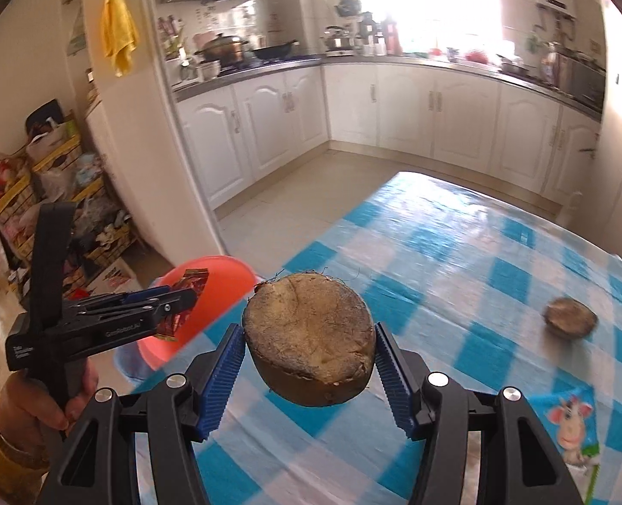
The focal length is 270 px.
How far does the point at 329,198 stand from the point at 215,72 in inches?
38.34

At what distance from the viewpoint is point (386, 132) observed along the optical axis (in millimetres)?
1702

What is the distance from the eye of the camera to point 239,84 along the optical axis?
1.20 meters

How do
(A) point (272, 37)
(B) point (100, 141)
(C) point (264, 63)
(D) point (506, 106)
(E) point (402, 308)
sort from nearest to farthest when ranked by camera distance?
1. (E) point (402, 308)
2. (B) point (100, 141)
3. (D) point (506, 106)
4. (C) point (264, 63)
5. (A) point (272, 37)

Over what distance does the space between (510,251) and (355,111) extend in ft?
5.86

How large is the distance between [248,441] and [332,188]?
1.56 m

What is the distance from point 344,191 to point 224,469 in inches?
60.83

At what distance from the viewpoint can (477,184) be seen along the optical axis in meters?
1.48

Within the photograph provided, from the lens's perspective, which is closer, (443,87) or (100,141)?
(100,141)

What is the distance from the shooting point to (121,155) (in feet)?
2.27

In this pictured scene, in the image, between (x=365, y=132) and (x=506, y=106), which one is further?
(x=365, y=132)

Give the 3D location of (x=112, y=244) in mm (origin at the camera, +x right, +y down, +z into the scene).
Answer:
(-1034, -50, 1103)

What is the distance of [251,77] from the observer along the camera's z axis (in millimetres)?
1242

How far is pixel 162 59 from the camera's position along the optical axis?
622 mm

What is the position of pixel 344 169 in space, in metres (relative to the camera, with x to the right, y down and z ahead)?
(0.236, -0.588, 1.801)

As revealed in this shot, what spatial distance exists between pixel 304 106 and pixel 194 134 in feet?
2.85

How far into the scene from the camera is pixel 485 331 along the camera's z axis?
20.7 centimetres

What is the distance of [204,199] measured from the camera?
1024 millimetres

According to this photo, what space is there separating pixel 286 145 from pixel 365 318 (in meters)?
1.75

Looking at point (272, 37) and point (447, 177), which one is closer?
point (447, 177)

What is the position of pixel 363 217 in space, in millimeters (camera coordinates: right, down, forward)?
(72, -49, 360)

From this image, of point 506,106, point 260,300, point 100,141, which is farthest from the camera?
point 506,106

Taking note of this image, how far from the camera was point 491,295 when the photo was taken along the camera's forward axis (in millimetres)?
236
